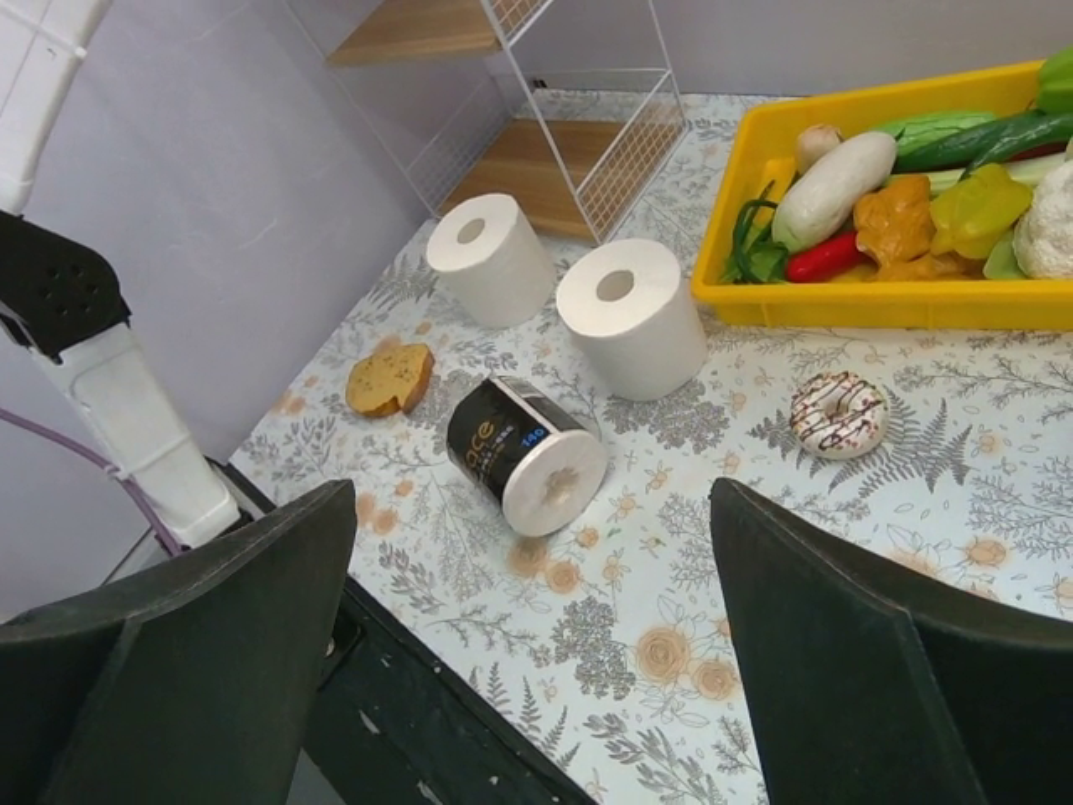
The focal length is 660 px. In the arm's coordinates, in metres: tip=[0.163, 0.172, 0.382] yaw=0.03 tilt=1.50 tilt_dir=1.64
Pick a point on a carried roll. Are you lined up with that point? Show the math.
Carried roll: pixel (515, 443)
Spot straight below the gripper: (787, 742)
Offset right in the image ≈ -0.149 m
Offset up in the image ≈ 0.209 m
Image right, in the arm's axes = (cos(yaw), sin(yaw)) = (cos(0.03), sin(0.03)) = (1.000, 0.030)
Image up, in the arm's axes = (-sin(yaw), cos(yaw)) = (-0.030, 1.000)
Move = offset right × image right + offset up × image up = -0.149 × (1.000, 0.030) + 0.209 × (-0.030, 1.000) = (-0.155, 0.205) m
New position = tip + move = (0.163, 0.172) + (-0.155, 0.205) = (0.008, 0.377) m
Length of the move = √((-0.155)² + 0.205²) = 0.257 m
Lined up (within 0.02 m)? 0.257 ≥ 0.02, so no
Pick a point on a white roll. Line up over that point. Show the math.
White roll: pixel (624, 301)
Spot straight below the gripper: (787, 742)
Offset right in the image ≈ -0.048 m
Offset up in the image ≈ 0.319 m
Image right, in the arm's axes = (cos(yaw), sin(yaw)) = (cos(0.03), sin(0.03)) = (1.000, 0.030)
Image up, in the arm's axes = (-sin(yaw), cos(yaw)) = (-0.030, 1.000)
Move = offset right × image right + offset up × image up = -0.048 × (1.000, 0.030) + 0.319 × (-0.030, 1.000) = (-0.058, 0.318) m
New position = tip + move = (0.163, 0.172) + (-0.058, 0.318) = (0.105, 0.490) m
Length of the move = √((-0.058)² + 0.318²) = 0.323 m
Lined up before the move (within 0.02 m)? 0.323 ≥ 0.02, so no
